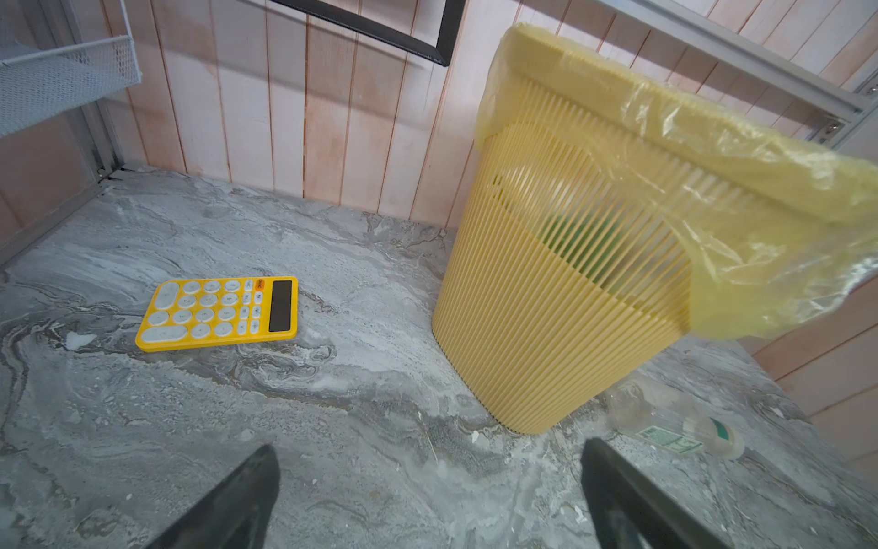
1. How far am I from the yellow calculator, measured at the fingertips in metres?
0.324 m
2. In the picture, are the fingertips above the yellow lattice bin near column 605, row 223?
no
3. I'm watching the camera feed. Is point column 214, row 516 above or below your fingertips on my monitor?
below
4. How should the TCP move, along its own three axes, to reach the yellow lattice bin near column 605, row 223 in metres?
0.107 m right; 0.032 m up; 0.122 m forward
